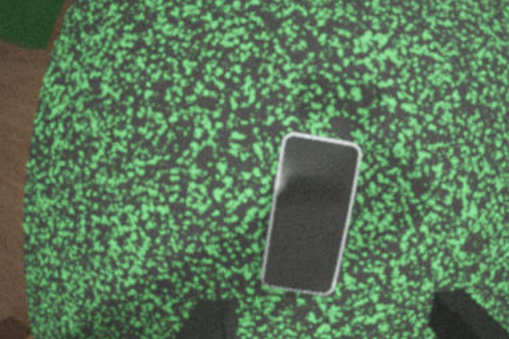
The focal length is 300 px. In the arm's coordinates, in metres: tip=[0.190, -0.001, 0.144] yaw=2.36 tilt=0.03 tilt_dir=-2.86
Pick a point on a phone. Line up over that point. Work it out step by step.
Phone: at (310, 213)
Spot straight below the gripper: (311, 225)
Error right in the image ~ -0.001 m
Error up in the image ~ 0.011 m
Image right, in the arm's axes = (cos(yaw), sin(yaw)) = (cos(2.36), sin(2.36)) = (-0.710, 0.704)
Image up, in the arm's axes = (-sin(yaw), cos(yaw)) = (-0.704, -0.710)
Move = error right * image right + error up * image up = -0.001 * (-0.710, 0.704) + 0.011 * (-0.704, -0.710) = (-0.007, -0.009) m
Target = tip + move = (0.190, -0.001) + (-0.007, -0.009) = (0.183, -0.010) m
Length of the move = sqrt((-0.007)**2 + (-0.009)**2) = 0.011 m
Lined up already (within 0.02 m)? 0.011 < 0.02, so yes
